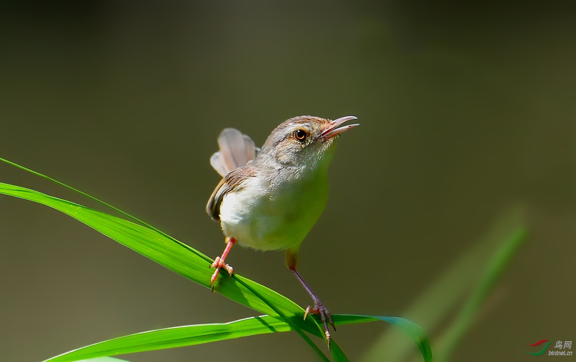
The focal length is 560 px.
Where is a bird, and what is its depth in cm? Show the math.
Pixel: (275, 191)
Edges: (289, 119), (304, 318)
Apparent span = √((304 - 289)² + (318 - 119)²) = 200 px
Real span ≈ 7.0 cm
Distance from the camera = focal length · real span / apparent span = 560 · 7.0 / 200 = 19.6 cm
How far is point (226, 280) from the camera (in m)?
0.166
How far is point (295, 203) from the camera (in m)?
0.185
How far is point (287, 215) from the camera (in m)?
0.186
